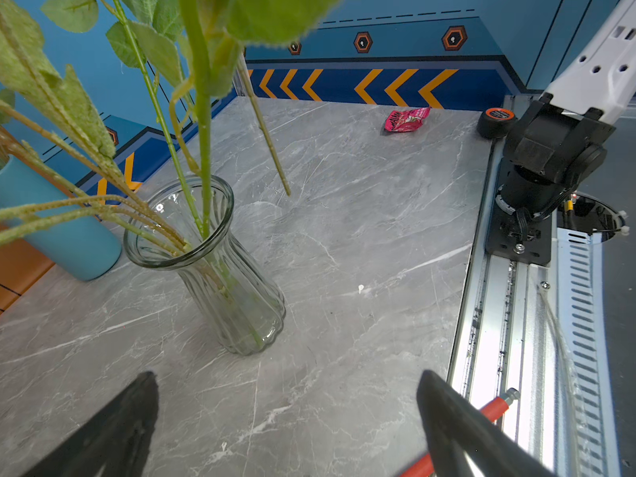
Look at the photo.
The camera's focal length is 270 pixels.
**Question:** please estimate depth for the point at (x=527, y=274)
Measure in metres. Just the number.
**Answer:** 0.387

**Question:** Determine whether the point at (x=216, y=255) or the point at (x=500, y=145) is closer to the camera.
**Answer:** point at (x=216, y=255)

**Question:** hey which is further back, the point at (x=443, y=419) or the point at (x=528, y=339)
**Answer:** point at (x=528, y=339)

